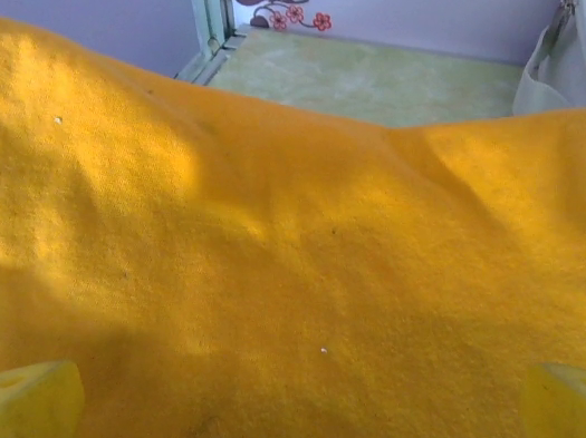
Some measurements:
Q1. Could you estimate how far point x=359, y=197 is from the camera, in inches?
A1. around 5.8 in

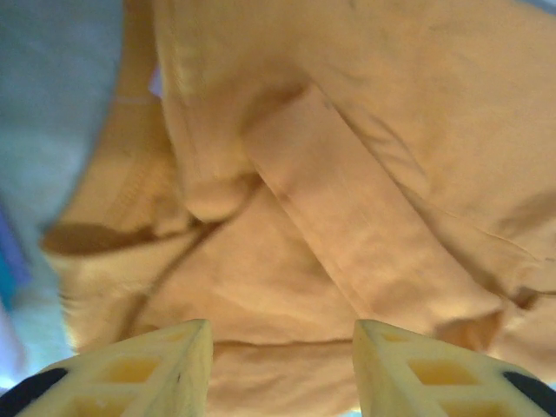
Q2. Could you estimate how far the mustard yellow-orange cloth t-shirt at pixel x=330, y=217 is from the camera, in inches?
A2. around 6.3 in

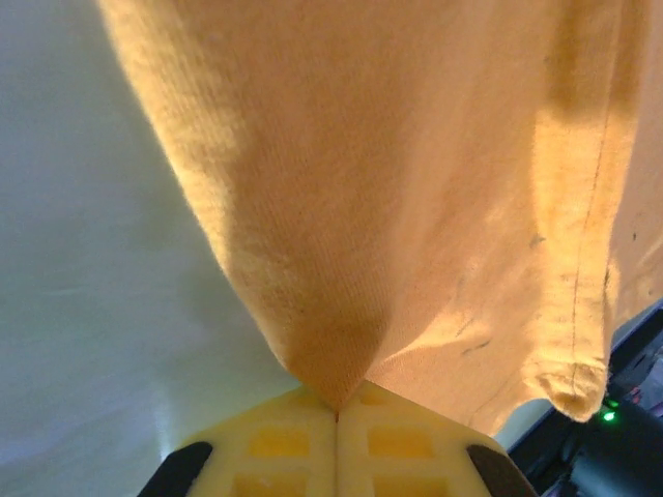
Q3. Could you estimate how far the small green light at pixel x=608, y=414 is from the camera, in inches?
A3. around 9.0 in

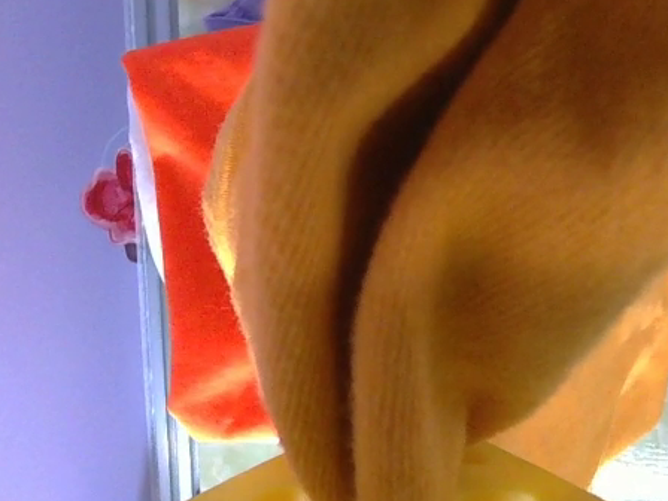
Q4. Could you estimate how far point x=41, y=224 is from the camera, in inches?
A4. around 14.9 in

